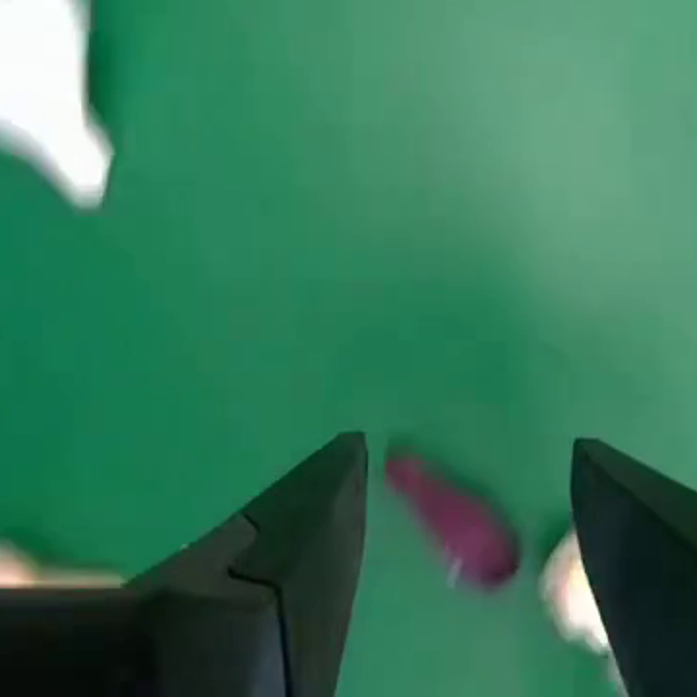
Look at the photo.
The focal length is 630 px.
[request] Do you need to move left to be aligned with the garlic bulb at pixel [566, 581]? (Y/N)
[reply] N.
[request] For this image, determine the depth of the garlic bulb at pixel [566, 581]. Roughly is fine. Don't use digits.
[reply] Twenty centimetres.
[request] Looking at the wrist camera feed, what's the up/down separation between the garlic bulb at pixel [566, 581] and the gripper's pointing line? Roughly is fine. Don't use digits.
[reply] Down by eight centimetres.
